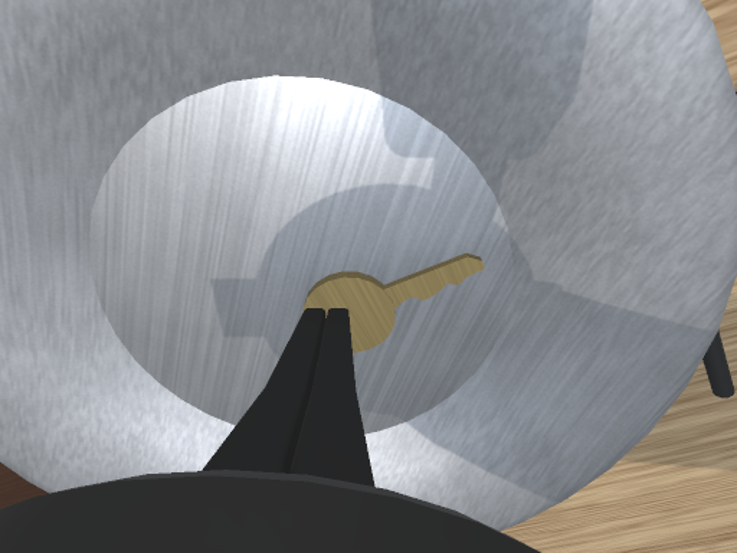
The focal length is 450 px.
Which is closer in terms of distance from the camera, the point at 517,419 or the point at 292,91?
the point at 292,91

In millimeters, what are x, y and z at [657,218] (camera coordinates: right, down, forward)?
(63, -13, 98)

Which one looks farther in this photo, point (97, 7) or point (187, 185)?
point (187, 185)

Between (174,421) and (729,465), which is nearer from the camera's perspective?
(174,421)

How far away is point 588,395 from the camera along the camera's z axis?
0.127 meters

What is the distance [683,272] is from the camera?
0.334ft

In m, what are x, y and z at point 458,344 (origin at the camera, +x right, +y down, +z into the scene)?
(0.027, 0.020, 0.133)

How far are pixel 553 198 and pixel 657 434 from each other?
0.357ft

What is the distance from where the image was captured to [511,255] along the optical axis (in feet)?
0.386

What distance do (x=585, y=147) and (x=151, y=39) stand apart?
0.298 feet

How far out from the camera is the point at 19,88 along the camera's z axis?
90mm

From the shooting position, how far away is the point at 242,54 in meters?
0.092

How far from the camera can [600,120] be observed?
90 mm

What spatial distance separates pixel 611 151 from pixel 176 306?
115 millimetres

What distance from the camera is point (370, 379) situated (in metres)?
0.140

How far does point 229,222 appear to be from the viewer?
0.371ft
